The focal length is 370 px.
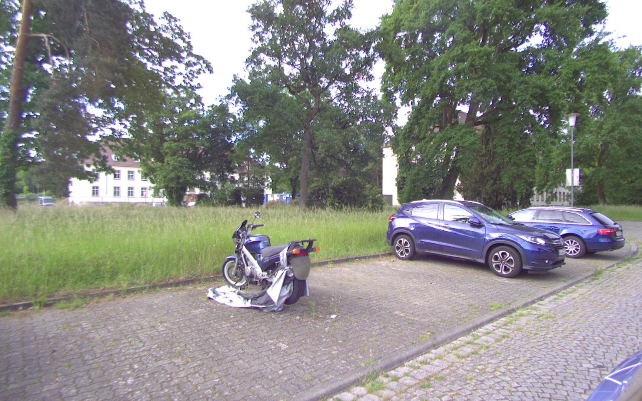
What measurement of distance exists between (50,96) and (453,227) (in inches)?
729

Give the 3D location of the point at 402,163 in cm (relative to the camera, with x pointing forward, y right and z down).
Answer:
(3389, 758, -328)

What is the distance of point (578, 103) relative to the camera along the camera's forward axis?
25.5 metres

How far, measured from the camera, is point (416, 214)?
32.3ft

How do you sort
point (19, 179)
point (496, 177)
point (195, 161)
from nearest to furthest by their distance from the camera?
point (19, 179) → point (496, 177) → point (195, 161)

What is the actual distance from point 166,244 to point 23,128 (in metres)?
20.0

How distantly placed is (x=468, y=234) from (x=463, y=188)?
43.2m

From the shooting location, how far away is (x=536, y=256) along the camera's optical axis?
7476mm

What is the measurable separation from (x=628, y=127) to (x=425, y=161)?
3712 centimetres

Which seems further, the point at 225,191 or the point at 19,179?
the point at 225,191

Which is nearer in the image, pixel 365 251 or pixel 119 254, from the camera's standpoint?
pixel 119 254

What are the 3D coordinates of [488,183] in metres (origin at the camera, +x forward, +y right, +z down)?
(45.87, 20.90, -2.02)

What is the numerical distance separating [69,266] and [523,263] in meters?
8.51

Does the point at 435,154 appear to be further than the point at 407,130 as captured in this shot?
No

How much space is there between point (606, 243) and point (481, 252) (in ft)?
15.9

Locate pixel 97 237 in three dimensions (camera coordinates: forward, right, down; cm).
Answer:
(756, -457, 72)

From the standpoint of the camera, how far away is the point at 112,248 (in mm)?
6930

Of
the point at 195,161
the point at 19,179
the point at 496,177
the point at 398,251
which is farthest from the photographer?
the point at 195,161

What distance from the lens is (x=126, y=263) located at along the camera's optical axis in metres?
6.56

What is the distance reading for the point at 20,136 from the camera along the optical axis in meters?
19.4

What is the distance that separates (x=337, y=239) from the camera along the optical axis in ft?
32.6

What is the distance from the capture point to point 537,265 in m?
7.45

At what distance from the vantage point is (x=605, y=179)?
52414 mm
